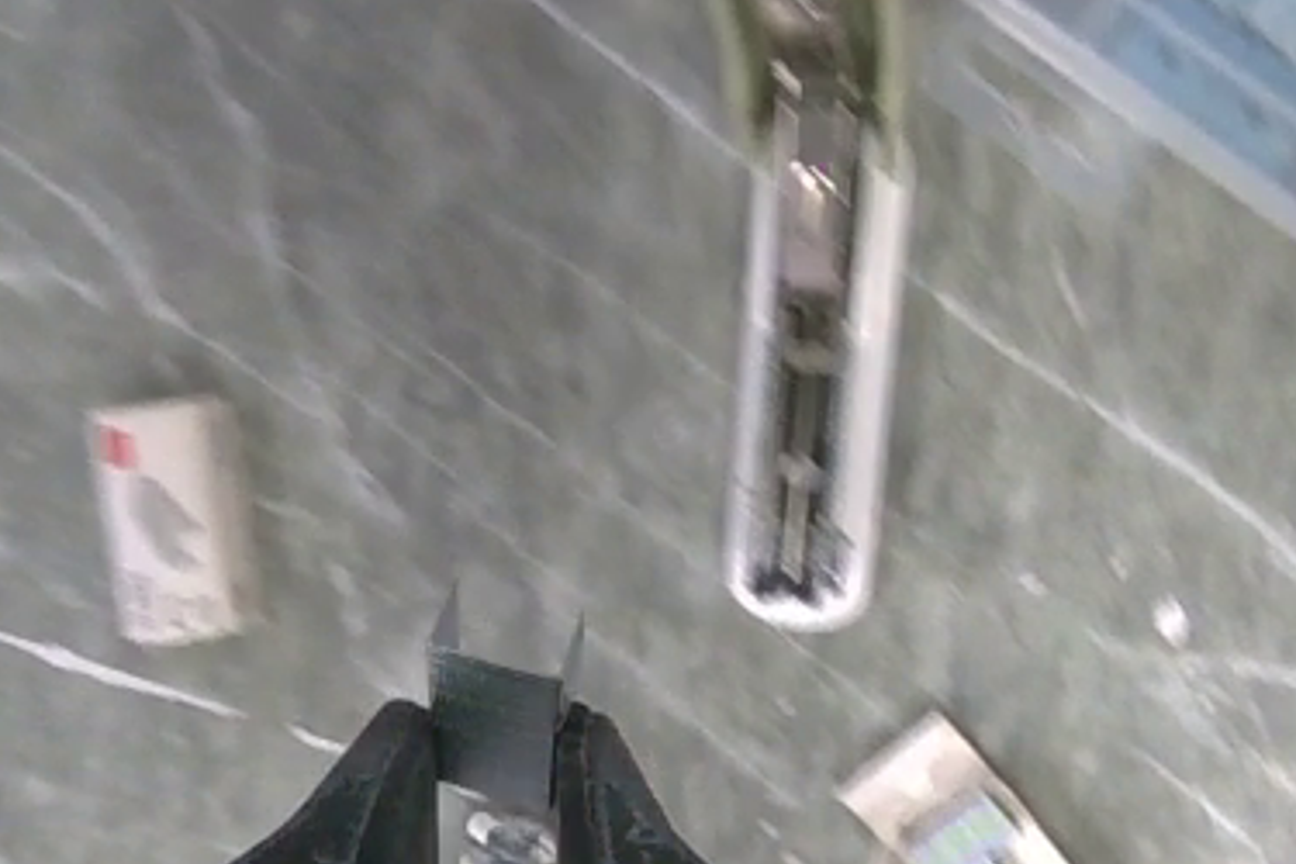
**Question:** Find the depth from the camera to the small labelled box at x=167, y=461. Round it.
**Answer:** 34 cm

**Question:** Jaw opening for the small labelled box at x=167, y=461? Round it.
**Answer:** 3 cm

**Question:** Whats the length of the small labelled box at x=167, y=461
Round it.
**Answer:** 5 cm

